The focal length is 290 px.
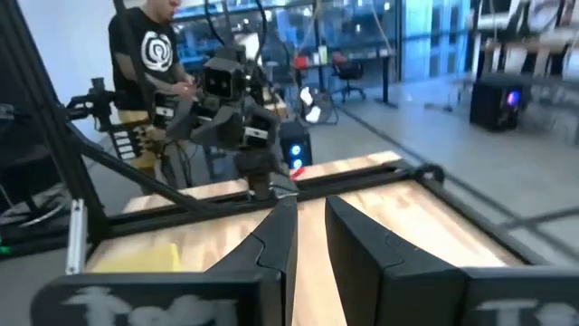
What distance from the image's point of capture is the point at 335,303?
0.415m

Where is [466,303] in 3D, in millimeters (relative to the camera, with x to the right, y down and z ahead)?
(23, 19, 38)

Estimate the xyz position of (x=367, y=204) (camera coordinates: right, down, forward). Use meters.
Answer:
(0.173, 0.094, 0.639)

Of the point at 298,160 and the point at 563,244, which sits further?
the point at 298,160

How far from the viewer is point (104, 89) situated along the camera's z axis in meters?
1.691

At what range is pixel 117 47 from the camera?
1.747 m

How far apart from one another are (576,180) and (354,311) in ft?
9.445

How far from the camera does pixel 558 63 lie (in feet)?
9.520

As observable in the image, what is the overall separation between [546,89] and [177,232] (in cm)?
361.7

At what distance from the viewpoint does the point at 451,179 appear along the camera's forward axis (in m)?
2.342

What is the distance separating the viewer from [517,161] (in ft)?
8.139

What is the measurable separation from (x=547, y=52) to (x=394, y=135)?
1.754m

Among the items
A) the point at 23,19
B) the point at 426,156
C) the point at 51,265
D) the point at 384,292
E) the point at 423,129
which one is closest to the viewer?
the point at 384,292

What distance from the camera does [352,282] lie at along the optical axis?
79 millimetres

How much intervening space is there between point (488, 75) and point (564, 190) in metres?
1.727

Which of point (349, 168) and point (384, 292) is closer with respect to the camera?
point (384, 292)

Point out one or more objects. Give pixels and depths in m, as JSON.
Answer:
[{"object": "person", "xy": [148, 62], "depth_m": 1.943}]

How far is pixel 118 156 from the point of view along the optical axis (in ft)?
5.516
